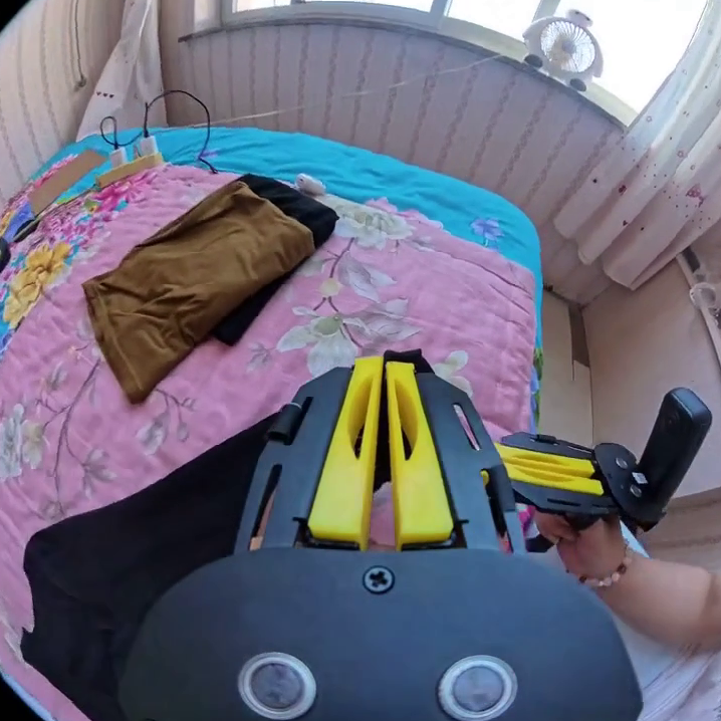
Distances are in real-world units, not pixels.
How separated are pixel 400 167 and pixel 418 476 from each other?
27.06 inches

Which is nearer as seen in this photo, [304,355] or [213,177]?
[304,355]

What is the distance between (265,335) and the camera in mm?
332

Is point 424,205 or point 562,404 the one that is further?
point 562,404

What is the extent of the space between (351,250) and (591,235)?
3.806 ft

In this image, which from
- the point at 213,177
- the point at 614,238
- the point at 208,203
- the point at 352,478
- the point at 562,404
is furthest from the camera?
the point at 562,404

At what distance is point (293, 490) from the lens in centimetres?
6.9

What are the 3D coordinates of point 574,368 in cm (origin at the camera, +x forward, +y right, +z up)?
(117.8, 109.4, -4.1)

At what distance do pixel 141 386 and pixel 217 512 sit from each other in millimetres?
170

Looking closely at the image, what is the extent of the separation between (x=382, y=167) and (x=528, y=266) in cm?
39.0

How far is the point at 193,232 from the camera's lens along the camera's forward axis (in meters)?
0.359

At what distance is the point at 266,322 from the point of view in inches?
13.41

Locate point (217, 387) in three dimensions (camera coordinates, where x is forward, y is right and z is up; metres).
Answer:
(0.298, -0.162, -0.030)

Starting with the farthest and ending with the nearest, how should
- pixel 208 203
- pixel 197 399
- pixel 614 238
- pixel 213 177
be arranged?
1. pixel 614 238
2. pixel 213 177
3. pixel 208 203
4. pixel 197 399

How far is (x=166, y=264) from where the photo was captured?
0.330m

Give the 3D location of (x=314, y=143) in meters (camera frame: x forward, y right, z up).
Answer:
(0.570, -0.126, 0.531)

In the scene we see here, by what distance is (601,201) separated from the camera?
756 mm

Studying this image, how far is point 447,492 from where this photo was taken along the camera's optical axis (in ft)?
0.220

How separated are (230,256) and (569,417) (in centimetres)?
141.7

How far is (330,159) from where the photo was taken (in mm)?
542

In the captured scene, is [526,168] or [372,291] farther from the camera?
[526,168]

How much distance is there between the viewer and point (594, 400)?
42.98 inches

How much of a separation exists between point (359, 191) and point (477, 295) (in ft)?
1.024
